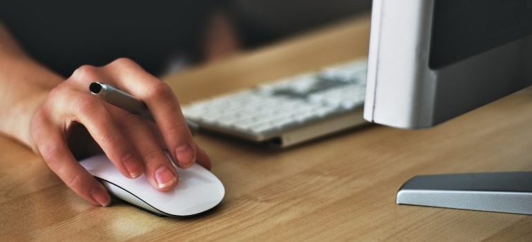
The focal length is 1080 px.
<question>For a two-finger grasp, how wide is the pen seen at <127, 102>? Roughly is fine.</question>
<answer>About 11 millimeters.</answer>
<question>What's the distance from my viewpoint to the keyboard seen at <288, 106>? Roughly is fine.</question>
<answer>About 991 millimeters.</answer>
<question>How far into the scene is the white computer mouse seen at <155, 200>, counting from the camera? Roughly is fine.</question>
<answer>About 786 millimeters.</answer>
